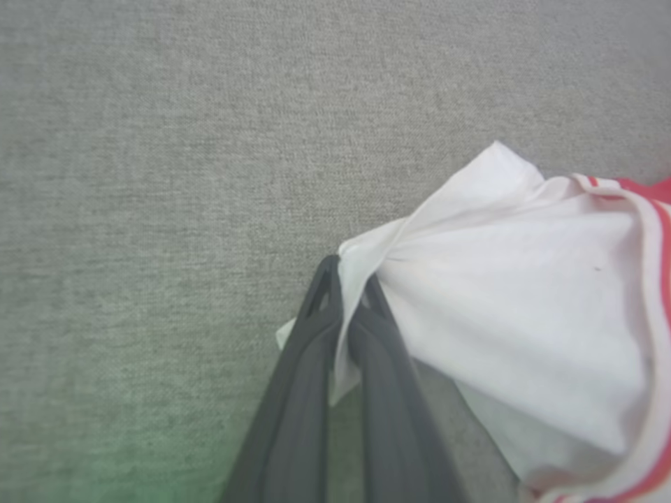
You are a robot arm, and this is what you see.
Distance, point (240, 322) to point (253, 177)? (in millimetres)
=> Looks like 47 millimetres.
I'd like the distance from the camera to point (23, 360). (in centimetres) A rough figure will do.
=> 9 centimetres.
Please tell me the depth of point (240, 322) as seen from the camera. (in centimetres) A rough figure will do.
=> Looks like 10 centimetres.
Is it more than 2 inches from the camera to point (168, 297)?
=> yes
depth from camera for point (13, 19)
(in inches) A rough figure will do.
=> It's roughly 5 inches from the lens.
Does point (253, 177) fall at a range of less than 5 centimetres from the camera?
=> no
